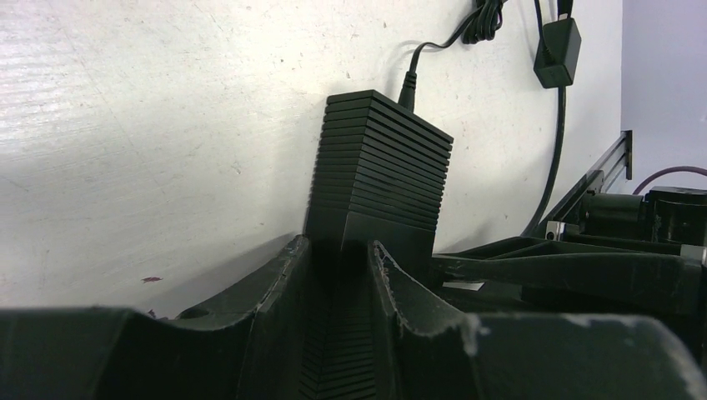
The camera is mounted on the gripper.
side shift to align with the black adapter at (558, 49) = 19.2 cm to the right
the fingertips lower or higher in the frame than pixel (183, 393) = higher
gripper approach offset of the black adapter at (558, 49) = 23.8 cm
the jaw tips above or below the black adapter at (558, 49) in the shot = below
